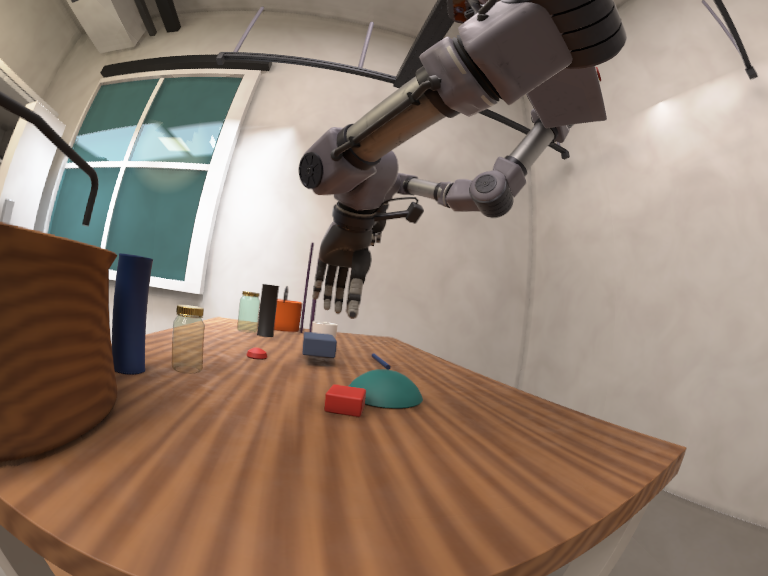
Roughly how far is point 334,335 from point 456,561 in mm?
901

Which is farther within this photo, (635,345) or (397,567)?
(635,345)

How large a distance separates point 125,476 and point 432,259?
7.452ft

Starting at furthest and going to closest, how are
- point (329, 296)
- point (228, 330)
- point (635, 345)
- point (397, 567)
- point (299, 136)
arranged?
1. point (299, 136)
2. point (635, 345)
3. point (228, 330)
4. point (329, 296)
5. point (397, 567)

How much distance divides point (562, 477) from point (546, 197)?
9.104ft

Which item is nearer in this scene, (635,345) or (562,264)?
(635,345)

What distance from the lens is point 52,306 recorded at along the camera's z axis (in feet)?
0.477

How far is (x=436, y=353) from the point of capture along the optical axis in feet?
7.508

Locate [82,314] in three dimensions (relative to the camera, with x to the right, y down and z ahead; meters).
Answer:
(-0.315, 0.028, 0.191)

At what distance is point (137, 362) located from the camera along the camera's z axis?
15.09 inches

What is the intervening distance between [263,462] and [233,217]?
202.6cm

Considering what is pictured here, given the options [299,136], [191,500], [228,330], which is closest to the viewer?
[191,500]

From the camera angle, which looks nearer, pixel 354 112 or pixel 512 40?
pixel 512 40

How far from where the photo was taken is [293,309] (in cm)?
138.2

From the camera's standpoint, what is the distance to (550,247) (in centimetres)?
235.3

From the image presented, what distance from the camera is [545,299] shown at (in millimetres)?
2356

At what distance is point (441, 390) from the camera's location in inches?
25.58

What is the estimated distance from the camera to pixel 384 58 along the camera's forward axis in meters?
2.255

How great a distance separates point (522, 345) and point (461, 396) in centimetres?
225.6

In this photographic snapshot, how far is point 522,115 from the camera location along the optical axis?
8.801 ft

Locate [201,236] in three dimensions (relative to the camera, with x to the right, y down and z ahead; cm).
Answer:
(-126.9, -35.8, 176.0)

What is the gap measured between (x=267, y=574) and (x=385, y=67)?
3.122 metres

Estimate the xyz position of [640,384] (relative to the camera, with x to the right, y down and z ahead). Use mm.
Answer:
(1653, 622, 1319)
